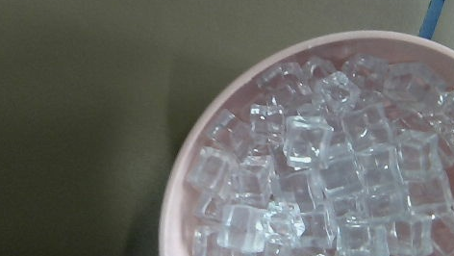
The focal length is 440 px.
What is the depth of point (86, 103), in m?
0.296
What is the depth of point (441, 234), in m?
0.267
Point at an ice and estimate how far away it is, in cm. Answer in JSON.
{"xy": [308, 135], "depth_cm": 25.0}
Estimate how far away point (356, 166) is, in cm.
25.6
